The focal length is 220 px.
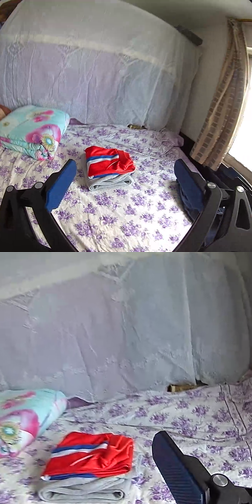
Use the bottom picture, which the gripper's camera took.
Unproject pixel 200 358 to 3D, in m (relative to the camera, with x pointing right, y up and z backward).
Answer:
(0.292, 0.072, -0.825)

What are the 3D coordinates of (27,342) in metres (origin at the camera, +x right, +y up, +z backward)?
(-0.461, 0.168, -0.962)

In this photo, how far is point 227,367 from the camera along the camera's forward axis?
0.816m

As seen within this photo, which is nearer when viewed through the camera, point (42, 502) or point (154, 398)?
point (42, 502)

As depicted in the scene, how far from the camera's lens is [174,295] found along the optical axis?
799 mm

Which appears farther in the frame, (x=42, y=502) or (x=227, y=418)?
(x=227, y=418)

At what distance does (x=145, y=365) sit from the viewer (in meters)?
0.870

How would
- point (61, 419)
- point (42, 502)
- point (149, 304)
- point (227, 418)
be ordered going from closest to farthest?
point (42, 502) < point (227, 418) < point (149, 304) < point (61, 419)

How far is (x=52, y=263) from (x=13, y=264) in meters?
0.226

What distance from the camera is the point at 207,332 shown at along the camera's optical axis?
0.801 metres

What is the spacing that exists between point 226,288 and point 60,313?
0.717 meters

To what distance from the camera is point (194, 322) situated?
80.1cm

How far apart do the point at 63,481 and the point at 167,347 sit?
58.8cm

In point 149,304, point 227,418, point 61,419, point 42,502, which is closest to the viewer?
point 42,502

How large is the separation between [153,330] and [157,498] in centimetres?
58.6

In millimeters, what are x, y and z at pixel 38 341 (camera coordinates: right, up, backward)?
(-397, 169, -956)

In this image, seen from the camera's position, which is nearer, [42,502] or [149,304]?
[42,502]

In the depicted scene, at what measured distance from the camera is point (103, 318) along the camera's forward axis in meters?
0.890

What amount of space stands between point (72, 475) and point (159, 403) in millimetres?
447

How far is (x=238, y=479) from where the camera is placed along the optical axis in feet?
1.602

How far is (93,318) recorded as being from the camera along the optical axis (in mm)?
902

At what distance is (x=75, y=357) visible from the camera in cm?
96.0

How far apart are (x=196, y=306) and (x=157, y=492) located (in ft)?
2.117
